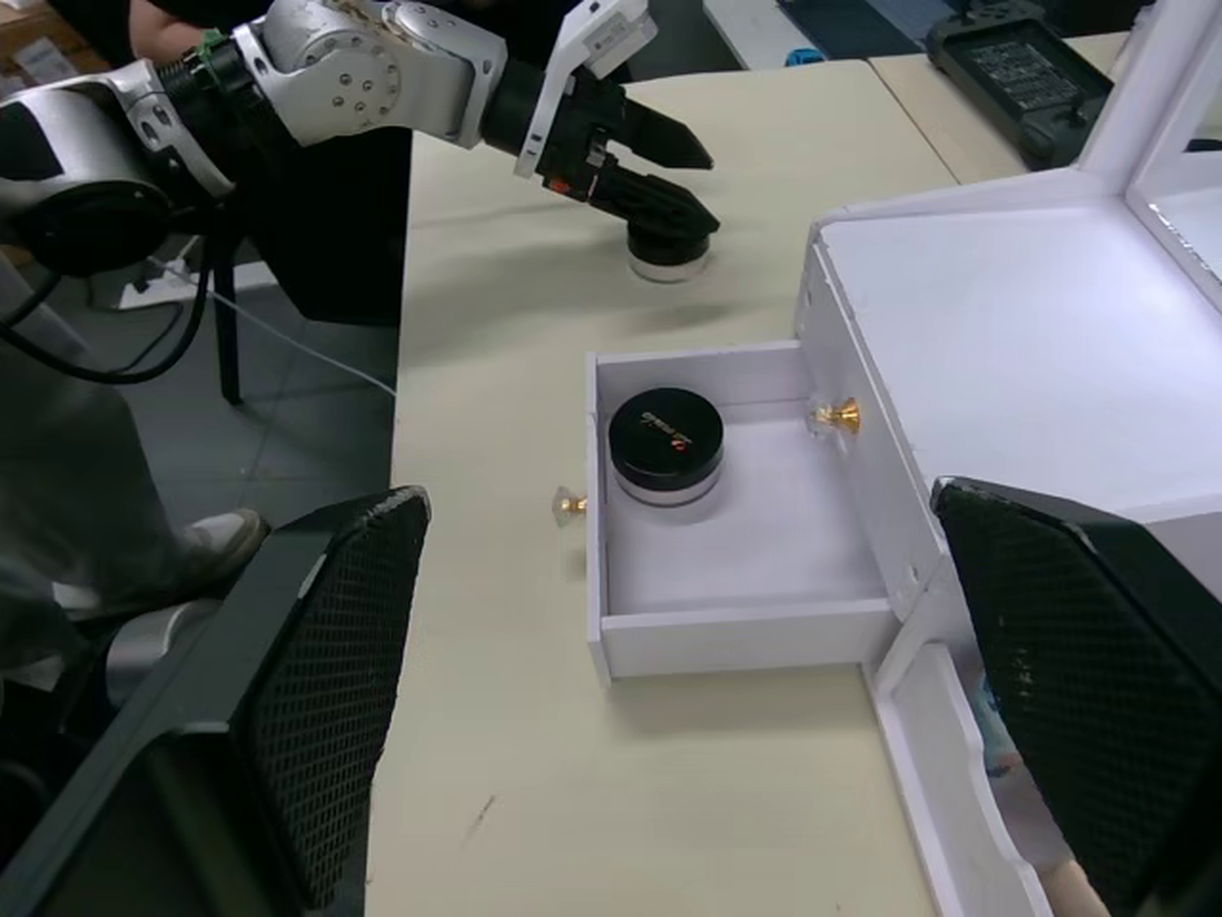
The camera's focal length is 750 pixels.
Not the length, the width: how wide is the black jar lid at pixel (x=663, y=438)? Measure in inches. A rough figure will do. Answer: 2 in wide.
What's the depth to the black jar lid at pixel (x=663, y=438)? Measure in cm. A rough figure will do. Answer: Looks like 34 cm.
